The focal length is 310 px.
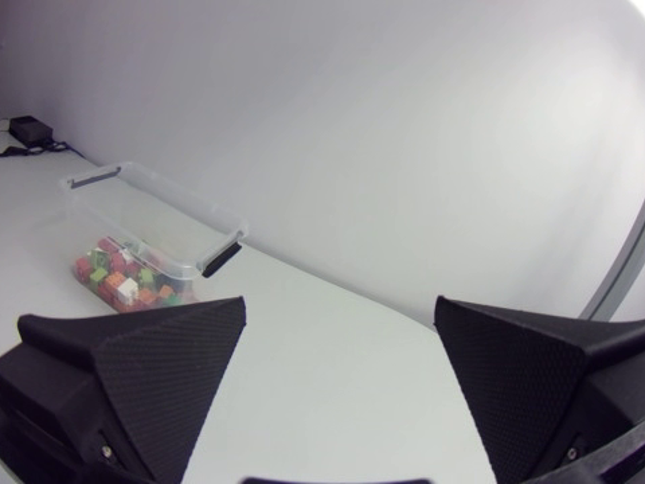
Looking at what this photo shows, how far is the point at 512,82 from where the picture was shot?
1.719ft

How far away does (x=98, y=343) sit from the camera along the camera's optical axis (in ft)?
0.130

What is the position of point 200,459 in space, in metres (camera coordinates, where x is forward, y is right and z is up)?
(0.277, -0.150, -0.260)

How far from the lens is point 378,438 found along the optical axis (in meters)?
0.396

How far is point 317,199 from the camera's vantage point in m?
0.706

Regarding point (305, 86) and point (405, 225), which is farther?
point (405, 225)

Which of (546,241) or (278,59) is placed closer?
(278,59)

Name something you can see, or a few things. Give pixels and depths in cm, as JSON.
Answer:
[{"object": "container", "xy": [156, 209], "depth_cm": 49.1}, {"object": "bricks", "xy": [128, 280], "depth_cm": 35.7}]

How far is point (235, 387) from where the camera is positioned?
1.305 ft

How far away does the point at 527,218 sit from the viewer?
0.634 metres

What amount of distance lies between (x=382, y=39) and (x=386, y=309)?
0.641m

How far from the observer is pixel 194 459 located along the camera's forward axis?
273mm

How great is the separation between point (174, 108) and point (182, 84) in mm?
67

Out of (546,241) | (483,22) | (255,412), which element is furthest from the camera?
(546,241)

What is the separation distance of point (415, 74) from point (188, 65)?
0.554 meters

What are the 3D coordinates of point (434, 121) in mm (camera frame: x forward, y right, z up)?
(596, 242, 261)

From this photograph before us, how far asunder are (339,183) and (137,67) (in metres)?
0.670

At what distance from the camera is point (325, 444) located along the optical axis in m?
0.362
